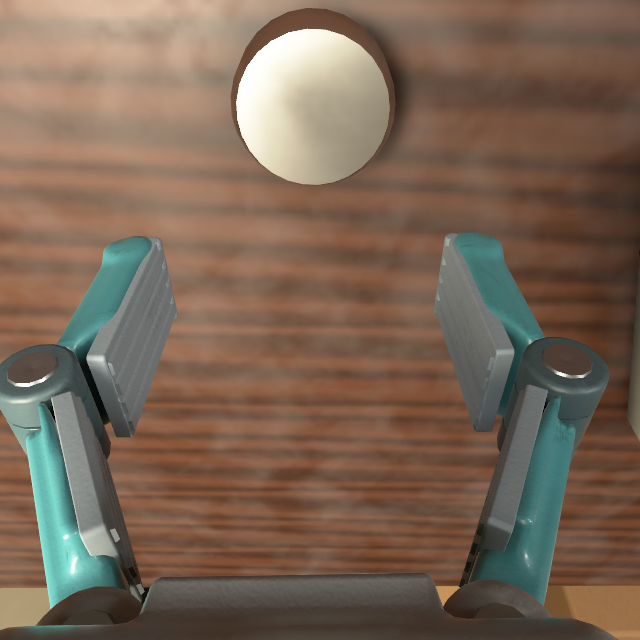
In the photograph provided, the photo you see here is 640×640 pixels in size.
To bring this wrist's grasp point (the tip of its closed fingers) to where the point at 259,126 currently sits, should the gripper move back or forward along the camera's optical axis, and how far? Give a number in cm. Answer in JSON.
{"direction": "forward", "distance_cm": 9.5}

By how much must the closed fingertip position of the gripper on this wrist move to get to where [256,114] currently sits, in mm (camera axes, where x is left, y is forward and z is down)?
(23, 92, -80)

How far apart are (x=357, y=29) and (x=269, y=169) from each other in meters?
0.07

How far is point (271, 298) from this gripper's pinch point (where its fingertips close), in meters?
0.19

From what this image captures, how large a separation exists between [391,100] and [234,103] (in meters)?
0.07

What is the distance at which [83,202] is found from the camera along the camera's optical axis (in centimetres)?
28.1

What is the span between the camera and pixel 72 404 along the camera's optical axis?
9.3 centimetres

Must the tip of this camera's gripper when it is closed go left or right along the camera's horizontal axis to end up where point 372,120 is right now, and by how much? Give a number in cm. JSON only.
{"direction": "right", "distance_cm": 2.6}

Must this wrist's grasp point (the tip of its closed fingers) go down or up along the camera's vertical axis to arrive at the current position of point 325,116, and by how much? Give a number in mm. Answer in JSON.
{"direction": "up", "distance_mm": 79}

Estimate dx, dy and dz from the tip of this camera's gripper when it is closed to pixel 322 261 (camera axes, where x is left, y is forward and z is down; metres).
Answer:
(-0.005, 0.168, -0.026)

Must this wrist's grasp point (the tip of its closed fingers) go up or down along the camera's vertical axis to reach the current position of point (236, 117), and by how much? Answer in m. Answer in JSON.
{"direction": "up", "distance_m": 0.079}

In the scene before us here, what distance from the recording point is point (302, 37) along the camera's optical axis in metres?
0.21

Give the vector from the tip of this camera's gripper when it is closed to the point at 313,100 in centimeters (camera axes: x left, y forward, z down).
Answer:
(-0.1, 8.8, -8.4)

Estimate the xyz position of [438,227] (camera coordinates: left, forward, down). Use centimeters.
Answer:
(-6.3, 29.1, -4.9)

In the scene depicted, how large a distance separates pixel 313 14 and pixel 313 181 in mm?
66

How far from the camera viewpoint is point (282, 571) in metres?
0.54

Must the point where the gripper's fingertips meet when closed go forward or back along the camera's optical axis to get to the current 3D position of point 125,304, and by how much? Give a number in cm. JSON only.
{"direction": "back", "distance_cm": 2.2}

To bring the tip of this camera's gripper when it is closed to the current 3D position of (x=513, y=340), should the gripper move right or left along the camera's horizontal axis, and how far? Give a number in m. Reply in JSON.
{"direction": "right", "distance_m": 0.042}

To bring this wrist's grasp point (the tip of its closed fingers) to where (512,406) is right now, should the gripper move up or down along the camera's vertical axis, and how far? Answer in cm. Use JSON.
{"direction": "down", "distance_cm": 2.3}

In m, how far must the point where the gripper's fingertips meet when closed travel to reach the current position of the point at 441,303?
0.04
